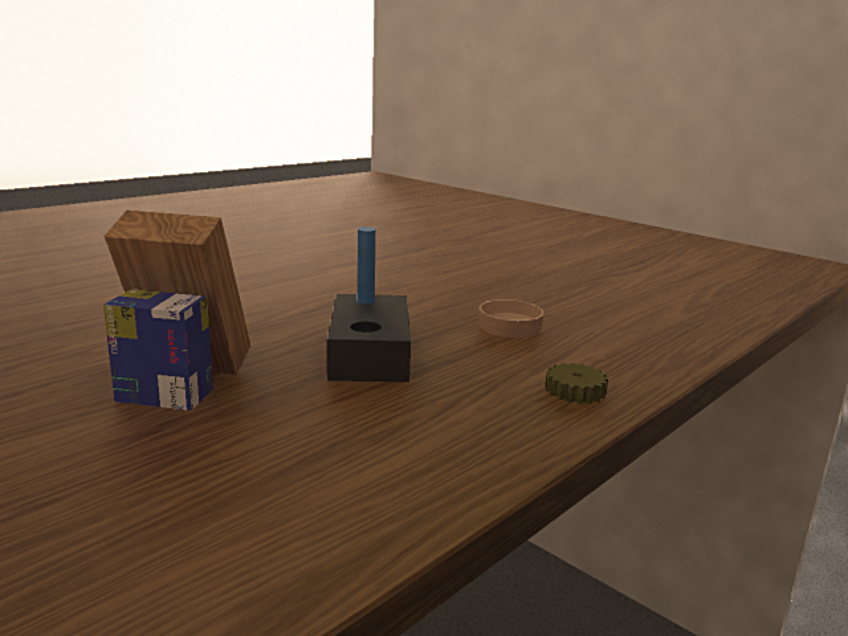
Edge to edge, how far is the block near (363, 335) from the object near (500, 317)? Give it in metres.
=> 0.067 meters
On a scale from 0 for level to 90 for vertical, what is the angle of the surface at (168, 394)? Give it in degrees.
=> 90 degrees
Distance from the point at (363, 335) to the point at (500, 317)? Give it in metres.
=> 0.176 meters
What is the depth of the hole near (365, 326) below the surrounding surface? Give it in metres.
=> 0.007 meters
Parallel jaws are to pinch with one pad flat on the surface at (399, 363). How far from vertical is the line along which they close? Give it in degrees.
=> 90 degrees
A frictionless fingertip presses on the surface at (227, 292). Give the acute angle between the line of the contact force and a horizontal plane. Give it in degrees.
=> 0 degrees
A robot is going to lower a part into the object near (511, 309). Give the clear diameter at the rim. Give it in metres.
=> 0.053 meters
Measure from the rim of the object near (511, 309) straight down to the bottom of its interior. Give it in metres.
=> 0.012 meters
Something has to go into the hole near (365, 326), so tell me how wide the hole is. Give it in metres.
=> 0.023 meters
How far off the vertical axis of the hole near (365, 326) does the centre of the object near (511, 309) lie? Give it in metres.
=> 0.158 meters
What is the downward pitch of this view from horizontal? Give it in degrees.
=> 20 degrees
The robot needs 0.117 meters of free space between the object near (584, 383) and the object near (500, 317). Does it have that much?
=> no
